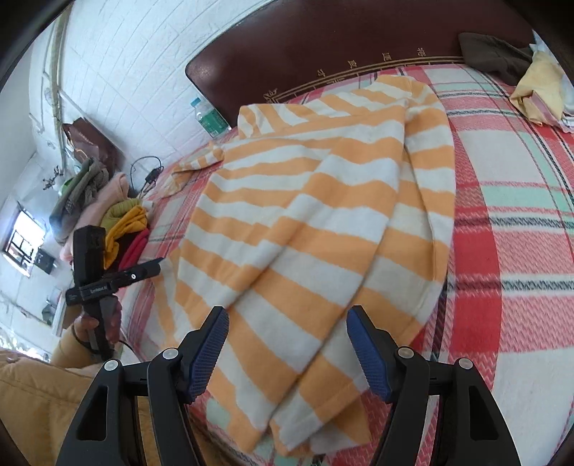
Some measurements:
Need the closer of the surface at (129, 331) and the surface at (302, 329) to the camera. I'd say the surface at (302, 329).
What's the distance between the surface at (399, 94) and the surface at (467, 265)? 24.4 cm
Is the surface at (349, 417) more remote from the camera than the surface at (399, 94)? no
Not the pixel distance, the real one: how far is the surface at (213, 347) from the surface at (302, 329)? That's roughly 6.6 cm.
